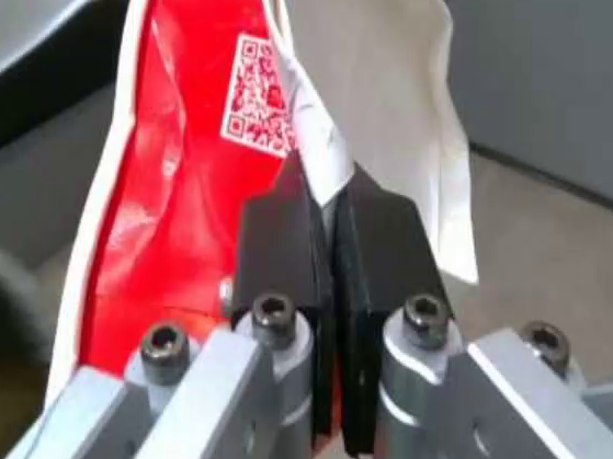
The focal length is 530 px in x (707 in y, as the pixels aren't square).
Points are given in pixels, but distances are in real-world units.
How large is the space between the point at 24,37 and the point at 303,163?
33.95 inches

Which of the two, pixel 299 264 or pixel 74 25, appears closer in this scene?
pixel 299 264

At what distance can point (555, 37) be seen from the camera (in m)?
1.054

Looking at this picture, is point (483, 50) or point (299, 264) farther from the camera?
point (483, 50)

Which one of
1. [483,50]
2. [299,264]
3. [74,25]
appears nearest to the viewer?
[299,264]

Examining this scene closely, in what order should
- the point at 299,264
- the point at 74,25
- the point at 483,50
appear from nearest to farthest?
the point at 299,264
the point at 74,25
the point at 483,50

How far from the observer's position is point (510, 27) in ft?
3.621

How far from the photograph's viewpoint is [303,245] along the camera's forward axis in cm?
11.1

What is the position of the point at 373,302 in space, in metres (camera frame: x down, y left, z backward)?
(0.010, -0.012, -0.098)

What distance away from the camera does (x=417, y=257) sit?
4.22 inches

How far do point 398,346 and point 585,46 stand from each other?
109.8cm

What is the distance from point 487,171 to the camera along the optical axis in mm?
1205

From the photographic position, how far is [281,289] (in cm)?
10.1

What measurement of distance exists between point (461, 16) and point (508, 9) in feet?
0.329

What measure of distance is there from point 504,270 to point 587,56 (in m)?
0.351

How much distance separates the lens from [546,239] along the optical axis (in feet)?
3.438

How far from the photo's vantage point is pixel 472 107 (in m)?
1.231

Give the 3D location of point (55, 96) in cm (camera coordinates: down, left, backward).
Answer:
(-18.1, 45.8, -93.0)

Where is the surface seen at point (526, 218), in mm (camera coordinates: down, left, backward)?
(-18, -438, -1095)

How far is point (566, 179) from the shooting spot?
3.776 feet

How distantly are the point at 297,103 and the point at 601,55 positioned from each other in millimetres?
1058

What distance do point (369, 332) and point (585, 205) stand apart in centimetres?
116.6
